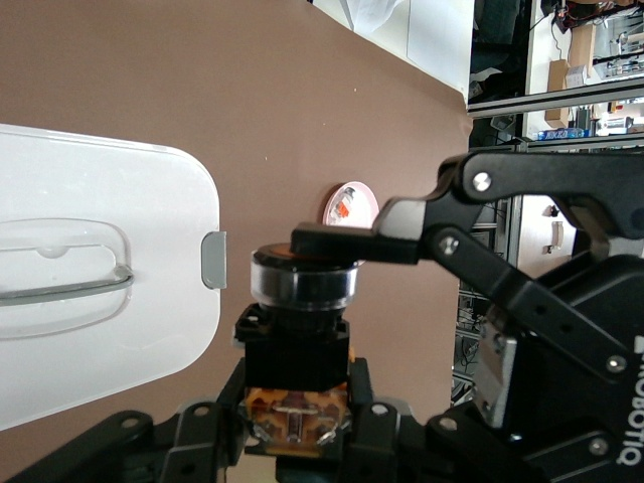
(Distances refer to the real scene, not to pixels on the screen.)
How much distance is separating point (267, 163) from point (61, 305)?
0.409 m

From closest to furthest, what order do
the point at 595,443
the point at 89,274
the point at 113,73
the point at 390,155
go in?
the point at 595,443 < the point at 89,274 < the point at 113,73 < the point at 390,155

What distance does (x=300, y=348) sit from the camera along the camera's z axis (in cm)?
11.2

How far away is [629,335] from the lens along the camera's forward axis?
10.6 centimetres

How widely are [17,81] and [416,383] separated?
1100mm

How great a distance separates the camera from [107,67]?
469 millimetres

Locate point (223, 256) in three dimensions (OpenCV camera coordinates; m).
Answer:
(-0.112, 0.011, 0.432)

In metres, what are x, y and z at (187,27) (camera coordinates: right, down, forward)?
(-0.192, -0.304, 0.539)

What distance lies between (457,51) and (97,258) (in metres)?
1.185

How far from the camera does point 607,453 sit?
0.110 m

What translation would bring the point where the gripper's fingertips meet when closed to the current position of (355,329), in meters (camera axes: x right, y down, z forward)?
(0.080, 0.130, 0.733)

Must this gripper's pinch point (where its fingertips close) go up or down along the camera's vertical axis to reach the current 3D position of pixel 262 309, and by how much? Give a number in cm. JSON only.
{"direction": "up", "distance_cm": 4.3}

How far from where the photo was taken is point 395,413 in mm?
117

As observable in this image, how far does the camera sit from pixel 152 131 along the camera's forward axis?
517mm

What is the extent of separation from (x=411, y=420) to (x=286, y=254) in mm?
65

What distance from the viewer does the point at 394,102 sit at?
0.935 m

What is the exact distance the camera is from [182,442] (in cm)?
9.8

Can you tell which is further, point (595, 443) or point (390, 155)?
point (390, 155)

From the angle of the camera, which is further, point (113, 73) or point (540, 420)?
point (113, 73)

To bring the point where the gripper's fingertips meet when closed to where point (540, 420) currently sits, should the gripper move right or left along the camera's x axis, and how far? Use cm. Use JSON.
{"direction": "right", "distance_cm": 7.2}

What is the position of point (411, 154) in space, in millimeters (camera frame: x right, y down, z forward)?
(223, -237, 1011)

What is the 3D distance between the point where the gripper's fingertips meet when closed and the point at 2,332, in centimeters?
27.2

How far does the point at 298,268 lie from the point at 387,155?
0.868 meters

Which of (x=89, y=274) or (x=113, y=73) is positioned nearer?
(x=89, y=274)

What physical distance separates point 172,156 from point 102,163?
66mm

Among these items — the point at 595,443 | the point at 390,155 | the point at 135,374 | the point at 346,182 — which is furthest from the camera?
the point at 390,155

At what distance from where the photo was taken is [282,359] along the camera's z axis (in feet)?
0.370
